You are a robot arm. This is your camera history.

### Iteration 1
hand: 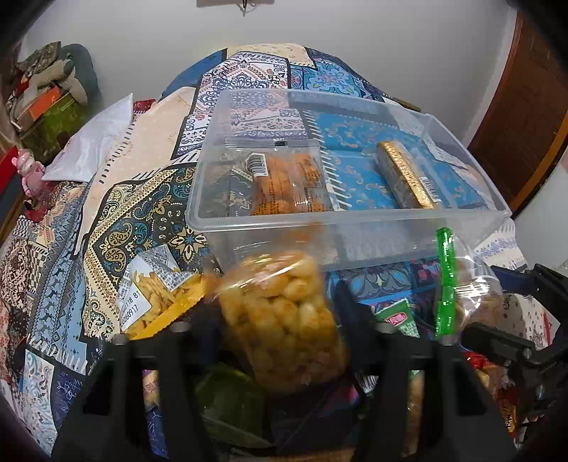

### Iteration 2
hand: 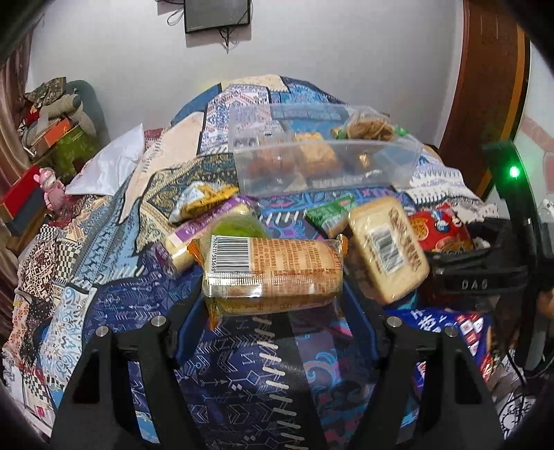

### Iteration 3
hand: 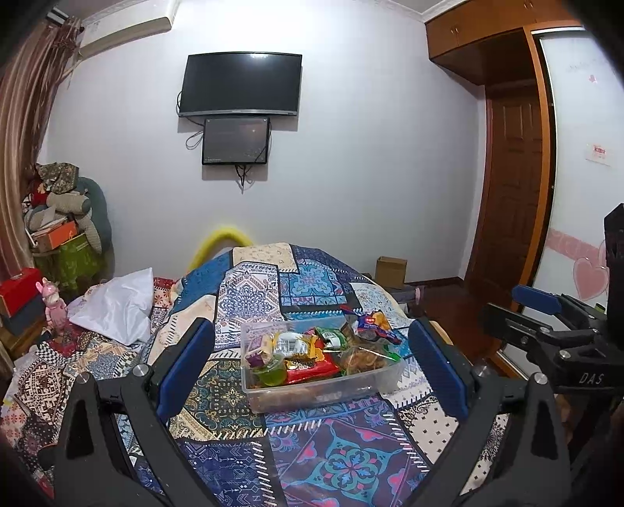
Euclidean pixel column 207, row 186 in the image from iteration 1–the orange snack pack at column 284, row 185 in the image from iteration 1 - 5.7 cm
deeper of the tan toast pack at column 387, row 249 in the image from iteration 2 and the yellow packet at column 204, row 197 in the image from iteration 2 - the yellow packet
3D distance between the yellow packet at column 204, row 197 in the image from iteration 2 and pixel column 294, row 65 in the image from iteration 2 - 139.1 cm
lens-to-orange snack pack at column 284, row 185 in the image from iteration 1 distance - 14.8 cm
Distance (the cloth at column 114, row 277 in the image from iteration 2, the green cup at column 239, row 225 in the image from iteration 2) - 17.0 cm
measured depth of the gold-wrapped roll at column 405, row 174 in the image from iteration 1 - 18.1 cm
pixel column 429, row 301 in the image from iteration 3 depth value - 187.6 cm
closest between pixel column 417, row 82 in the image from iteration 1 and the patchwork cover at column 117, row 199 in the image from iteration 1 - the patchwork cover at column 117, row 199 in the image from iteration 1
